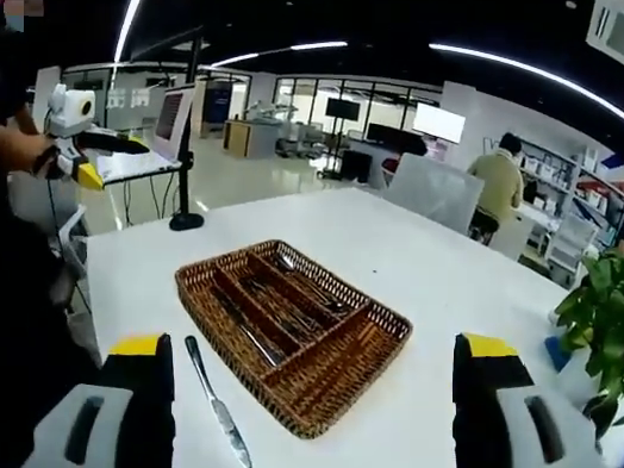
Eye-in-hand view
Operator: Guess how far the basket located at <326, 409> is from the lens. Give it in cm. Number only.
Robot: 27.4
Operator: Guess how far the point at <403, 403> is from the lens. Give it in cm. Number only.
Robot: 29.7
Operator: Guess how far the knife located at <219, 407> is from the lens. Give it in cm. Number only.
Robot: 24.4
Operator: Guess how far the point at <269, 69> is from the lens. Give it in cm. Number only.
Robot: 554.7
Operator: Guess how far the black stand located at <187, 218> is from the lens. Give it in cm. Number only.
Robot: 63.7
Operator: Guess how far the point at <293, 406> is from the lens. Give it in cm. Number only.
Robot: 27.0
